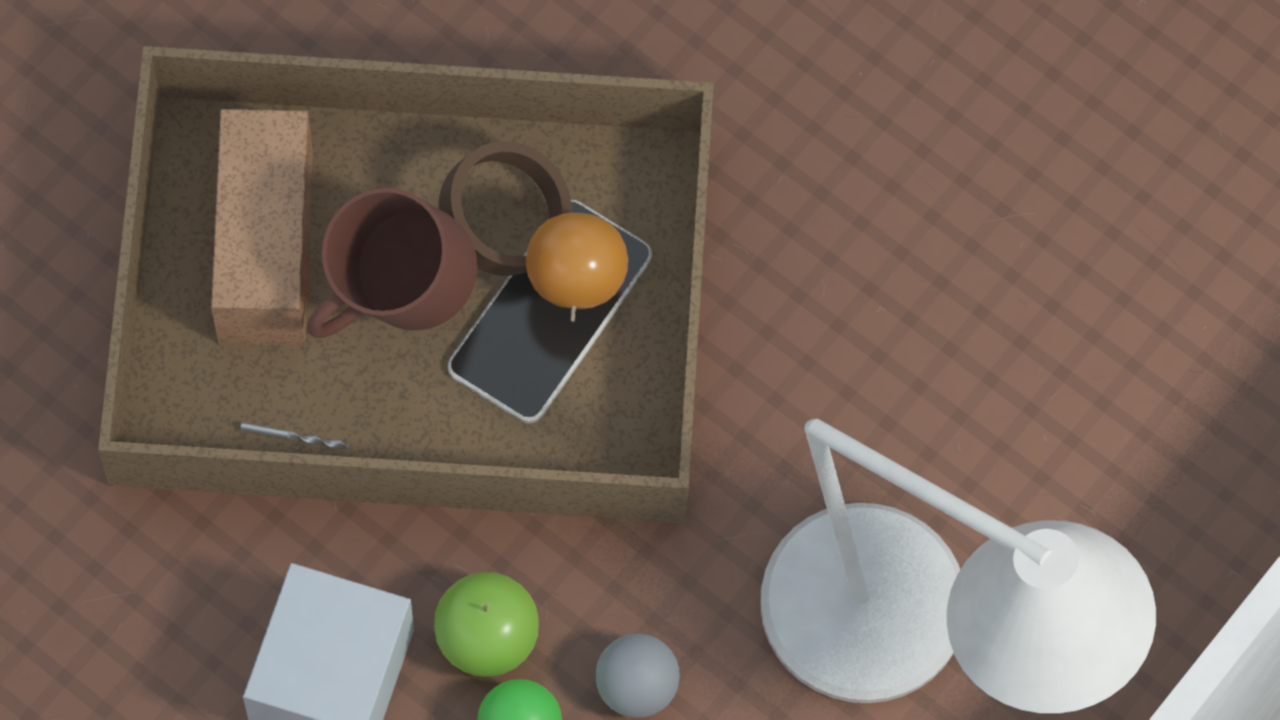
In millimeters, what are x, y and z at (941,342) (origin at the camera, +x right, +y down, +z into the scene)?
(212, -12, 3129)

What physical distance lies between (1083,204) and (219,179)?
0.613 m

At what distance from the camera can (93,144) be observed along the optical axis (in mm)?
3171

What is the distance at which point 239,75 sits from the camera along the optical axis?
3137 mm

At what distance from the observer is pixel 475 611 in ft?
9.800

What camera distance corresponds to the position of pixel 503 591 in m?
2.996

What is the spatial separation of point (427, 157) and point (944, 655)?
51.6 centimetres

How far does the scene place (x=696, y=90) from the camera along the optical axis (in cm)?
311.1

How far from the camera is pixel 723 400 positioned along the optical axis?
3111 millimetres

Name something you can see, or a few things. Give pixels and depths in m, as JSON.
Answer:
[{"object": "mug", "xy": [394, 263], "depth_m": 3.085}, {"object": "phone", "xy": [536, 338], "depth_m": 3.113}]

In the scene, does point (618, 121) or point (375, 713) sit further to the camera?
point (618, 121)

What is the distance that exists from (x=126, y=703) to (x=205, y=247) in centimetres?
33.6

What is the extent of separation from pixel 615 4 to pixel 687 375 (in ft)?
1.067

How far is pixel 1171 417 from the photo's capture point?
3.113 metres

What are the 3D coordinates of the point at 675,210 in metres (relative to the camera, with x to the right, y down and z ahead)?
(0.025, -0.106, 3.157)

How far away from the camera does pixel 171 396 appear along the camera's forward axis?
10.178 feet
